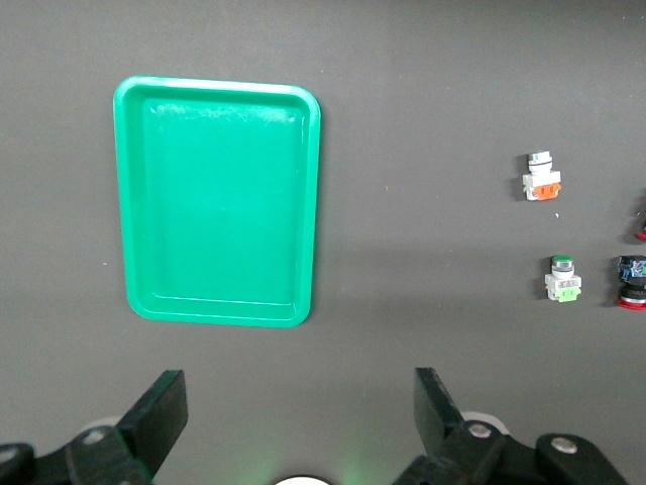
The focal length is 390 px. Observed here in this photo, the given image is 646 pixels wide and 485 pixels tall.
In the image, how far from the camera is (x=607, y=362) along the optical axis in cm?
61.6

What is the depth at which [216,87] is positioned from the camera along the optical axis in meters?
0.496

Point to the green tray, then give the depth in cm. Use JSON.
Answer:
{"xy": [217, 202], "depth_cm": 55.1}

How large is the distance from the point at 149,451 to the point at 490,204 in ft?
1.746

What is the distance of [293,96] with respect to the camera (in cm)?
49.4

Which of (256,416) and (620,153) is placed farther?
(256,416)

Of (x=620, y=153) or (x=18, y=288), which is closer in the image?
(x=620, y=153)

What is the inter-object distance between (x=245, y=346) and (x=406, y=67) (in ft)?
1.516

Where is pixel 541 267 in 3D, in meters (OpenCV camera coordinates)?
(0.319, 0.030, 0.576)

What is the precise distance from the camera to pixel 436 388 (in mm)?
129

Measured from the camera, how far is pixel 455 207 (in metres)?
0.553

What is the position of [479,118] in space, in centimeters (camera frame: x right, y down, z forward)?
(20.6, -17.2, 52.2)

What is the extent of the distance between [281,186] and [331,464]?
0.479 metres

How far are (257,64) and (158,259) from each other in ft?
1.005

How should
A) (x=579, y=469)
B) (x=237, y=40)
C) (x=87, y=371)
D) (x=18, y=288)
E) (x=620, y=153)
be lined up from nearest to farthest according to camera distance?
(x=579, y=469), (x=237, y=40), (x=620, y=153), (x=18, y=288), (x=87, y=371)

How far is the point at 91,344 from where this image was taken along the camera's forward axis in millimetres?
609

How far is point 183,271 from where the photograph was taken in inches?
22.69

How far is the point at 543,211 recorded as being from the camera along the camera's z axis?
55.5 centimetres
